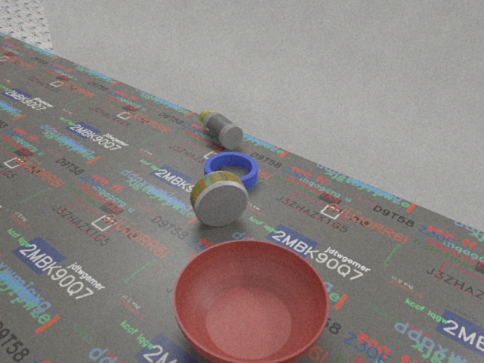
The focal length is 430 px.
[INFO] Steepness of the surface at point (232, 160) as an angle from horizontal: 90°
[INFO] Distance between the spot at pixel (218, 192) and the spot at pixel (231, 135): 0.242 meters
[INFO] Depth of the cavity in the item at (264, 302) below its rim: 0.050 meters
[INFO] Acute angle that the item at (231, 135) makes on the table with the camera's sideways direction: 56°
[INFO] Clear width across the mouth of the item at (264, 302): 0.172 meters
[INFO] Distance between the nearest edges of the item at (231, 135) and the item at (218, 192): 0.182 meters
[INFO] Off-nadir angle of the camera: 55°
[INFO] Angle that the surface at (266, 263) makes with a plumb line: 36°
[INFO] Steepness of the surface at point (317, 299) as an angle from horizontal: 64°
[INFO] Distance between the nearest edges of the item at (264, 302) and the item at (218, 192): 0.089 meters
